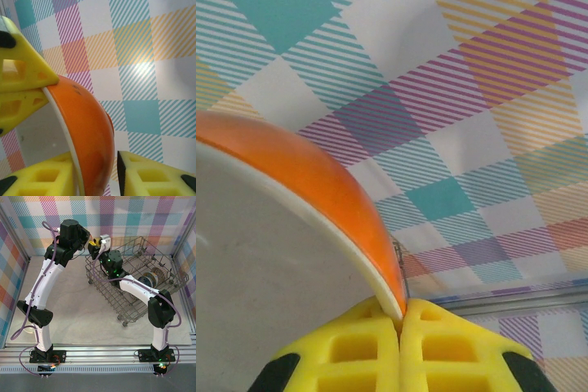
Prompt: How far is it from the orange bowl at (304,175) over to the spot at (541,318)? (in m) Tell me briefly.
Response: Around 0.78 meters, point to point.

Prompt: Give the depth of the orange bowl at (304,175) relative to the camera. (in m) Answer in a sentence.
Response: I'd estimate 0.07 meters.

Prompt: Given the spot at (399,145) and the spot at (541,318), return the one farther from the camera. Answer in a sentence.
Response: The spot at (541,318) lies farther out.

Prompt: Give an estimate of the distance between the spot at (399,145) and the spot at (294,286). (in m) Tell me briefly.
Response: ~0.33 meters

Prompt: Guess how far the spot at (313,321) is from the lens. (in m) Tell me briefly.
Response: About 0.13 meters.

